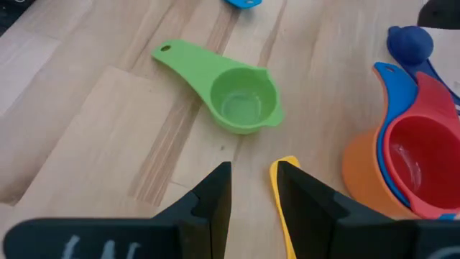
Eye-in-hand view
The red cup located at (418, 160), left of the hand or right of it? Right
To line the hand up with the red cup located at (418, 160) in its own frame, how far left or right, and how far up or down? Right by 6.1 inches, then down by 1.6 inches
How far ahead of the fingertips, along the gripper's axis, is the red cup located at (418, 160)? 3.4 inches
